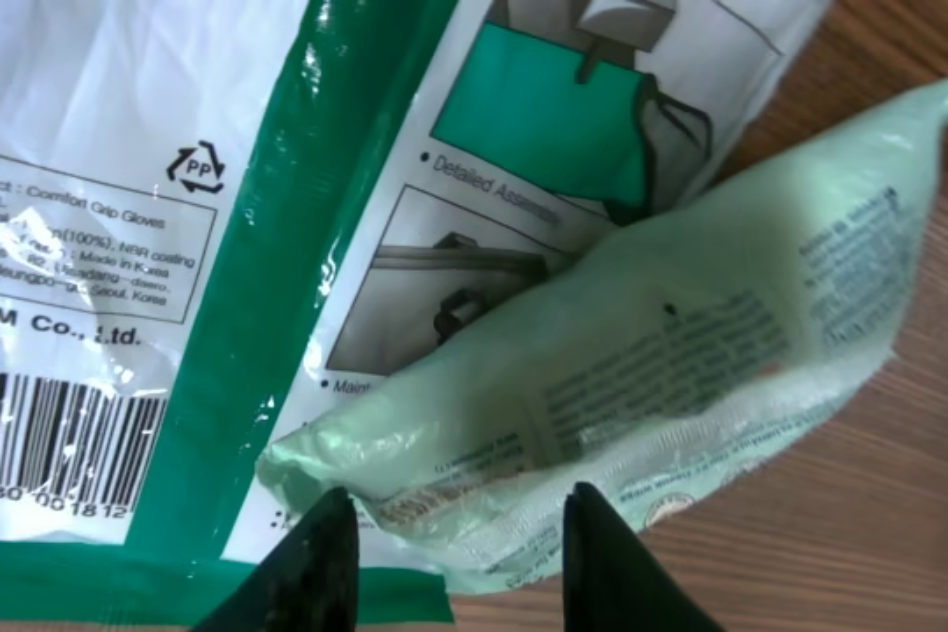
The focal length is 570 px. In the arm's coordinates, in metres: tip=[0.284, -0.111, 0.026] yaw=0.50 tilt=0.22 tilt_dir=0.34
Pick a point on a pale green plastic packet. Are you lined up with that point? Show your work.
Pale green plastic packet: pixel (650, 371)
Going straight down, the gripper lands at: (455, 510)
Gap right in the picture: about 0.031 m
Gap up in the picture: about 0.024 m
Picture right, in the arm's axes = (cos(yaw), sin(yaw)) = (cos(0.50), sin(0.50)) = (0.878, 0.479)
Picture up, in the arm's axes = (-sin(yaw), cos(yaw)) = (-0.479, 0.878)
Move = gap right * picture right + gap up * picture up = 0.031 * (0.878, 0.479) + 0.024 * (-0.479, 0.878) = (0.016, 0.036) m
Target = tip + move = (0.284, -0.111) + (0.016, 0.036) = (0.300, -0.075) m
Length of the move = sqrt(0.016^2 + 0.036^2) = 0.039 m
Lined up (within 0.02 m)? 0.039 >= 0.02, so no
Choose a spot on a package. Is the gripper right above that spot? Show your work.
Package: pixel (237, 190)
Going straight down, the gripper lands at: (455, 510)
Gap right in the picture: about -0.030 m
Gap up in the picture: about 0.049 m
Picture right, in the arm's axes = (cos(yaw), sin(yaw)) = (cos(0.50), sin(0.50)) = (0.878, 0.479)
Picture up, in the arm's axes = (-sin(yaw), cos(yaw)) = (-0.479, 0.878)
Move = gap right * picture right + gap up * picture up = -0.030 * (0.878, 0.479) + 0.049 * (-0.479, 0.878) = (-0.050, 0.029) m
Target = tip + move = (0.284, -0.111) + (-0.050, 0.029) = (0.234, -0.082) m
Length of the move = sqrt((-0.050)^2 + 0.029^2) = 0.058 m
Lined up (within 0.02 m)? 0.058 >= 0.02, so no
